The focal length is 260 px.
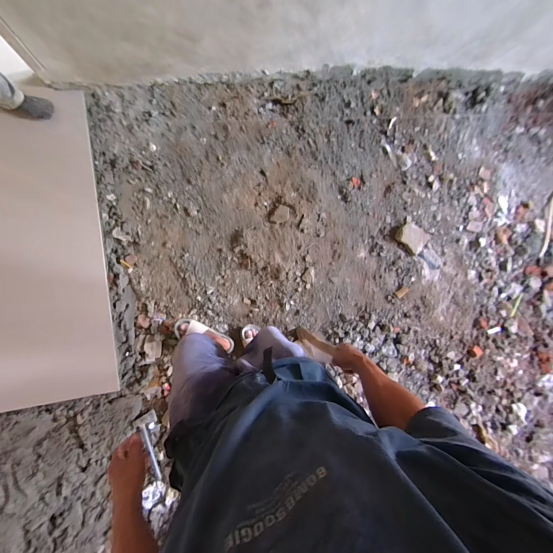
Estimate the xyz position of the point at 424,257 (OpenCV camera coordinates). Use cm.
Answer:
(77.6, -9.8, 138.6)

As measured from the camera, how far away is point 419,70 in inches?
52.94

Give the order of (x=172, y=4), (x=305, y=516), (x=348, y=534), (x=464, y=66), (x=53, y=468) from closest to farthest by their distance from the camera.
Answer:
(x=348, y=534) < (x=305, y=516) < (x=172, y=4) < (x=53, y=468) < (x=464, y=66)

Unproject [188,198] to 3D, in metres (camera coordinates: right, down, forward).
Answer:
(-0.419, -0.369, 1.255)

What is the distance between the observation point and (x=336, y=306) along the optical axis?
132.6 centimetres

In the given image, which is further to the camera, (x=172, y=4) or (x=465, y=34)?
(x=465, y=34)

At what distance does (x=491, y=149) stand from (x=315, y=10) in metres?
1.29

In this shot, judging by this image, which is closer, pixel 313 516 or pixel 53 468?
pixel 313 516

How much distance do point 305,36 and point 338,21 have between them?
13.2 centimetres

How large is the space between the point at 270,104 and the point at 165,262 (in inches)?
37.00

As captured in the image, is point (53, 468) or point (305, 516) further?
point (53, 468)

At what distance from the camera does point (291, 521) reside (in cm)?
20.1

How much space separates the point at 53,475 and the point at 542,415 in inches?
93.80

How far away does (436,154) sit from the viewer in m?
1.47

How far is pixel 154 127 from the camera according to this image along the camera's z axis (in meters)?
1.24

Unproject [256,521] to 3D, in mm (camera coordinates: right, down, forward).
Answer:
(-17, 202, 217)

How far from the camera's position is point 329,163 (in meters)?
1.36

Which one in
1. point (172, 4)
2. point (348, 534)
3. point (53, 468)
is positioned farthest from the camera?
point (53, 468)

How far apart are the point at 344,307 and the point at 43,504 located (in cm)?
155.4

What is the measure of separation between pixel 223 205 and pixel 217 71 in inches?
22.79

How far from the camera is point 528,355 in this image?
4.660 ft

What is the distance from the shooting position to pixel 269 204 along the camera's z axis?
1319mm

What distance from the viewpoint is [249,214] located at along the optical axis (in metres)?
1.29
